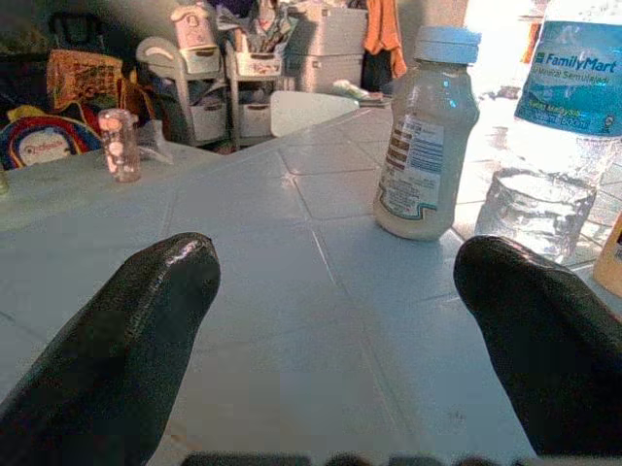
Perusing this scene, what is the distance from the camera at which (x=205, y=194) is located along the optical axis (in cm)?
34.7

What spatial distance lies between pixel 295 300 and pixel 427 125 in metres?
0.137

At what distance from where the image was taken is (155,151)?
1.188m

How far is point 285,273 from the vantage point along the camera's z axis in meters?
0.242

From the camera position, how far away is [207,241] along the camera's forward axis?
0.099 meters

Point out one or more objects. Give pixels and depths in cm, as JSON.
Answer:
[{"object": "milky bottle", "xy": [425, 136], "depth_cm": 25.4}]

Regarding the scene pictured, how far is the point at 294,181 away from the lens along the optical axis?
39.1 cm

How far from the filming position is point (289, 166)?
0.428 m

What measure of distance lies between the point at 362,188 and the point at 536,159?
17.3cm

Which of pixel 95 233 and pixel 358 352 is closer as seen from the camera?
pixel 358 352

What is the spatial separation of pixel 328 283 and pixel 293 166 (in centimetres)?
22.1

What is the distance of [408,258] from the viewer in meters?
0.267

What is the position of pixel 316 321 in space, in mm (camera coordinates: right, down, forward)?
(2, 46, 204)

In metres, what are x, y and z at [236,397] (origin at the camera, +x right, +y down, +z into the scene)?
(-0.031, 0.067, 0.159)

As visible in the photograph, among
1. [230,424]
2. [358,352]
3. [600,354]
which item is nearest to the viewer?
[600,354]

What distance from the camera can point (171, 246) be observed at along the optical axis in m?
0.086

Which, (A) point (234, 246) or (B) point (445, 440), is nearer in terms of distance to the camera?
(B) point (445, 440)

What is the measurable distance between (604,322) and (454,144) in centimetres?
20.8
